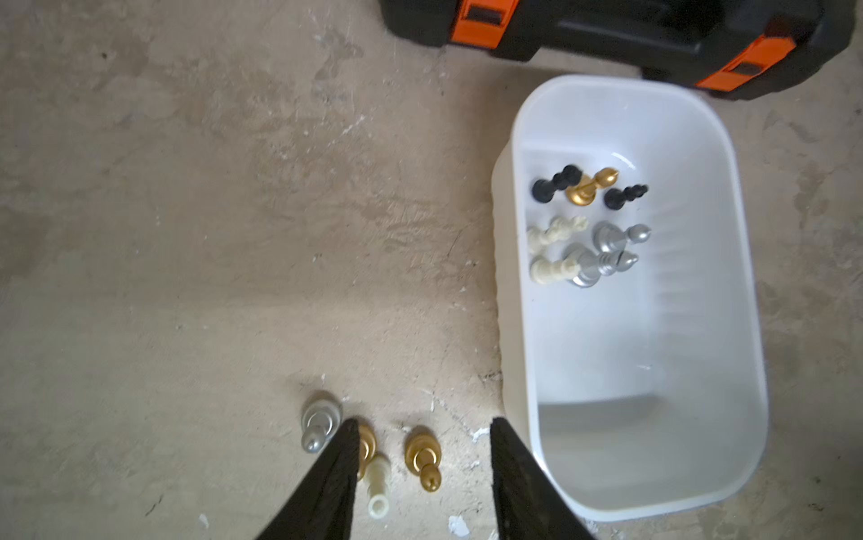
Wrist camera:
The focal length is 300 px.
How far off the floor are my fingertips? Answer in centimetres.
12.5
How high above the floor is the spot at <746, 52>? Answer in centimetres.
5.6
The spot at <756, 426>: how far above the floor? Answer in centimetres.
6.5
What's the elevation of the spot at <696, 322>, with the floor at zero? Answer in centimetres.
3.4
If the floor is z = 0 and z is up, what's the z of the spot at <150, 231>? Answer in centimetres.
0.0
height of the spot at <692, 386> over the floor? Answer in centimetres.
2.8
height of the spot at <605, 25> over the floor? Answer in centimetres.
4.9
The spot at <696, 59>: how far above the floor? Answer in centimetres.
4.4
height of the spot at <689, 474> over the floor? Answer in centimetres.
5.3
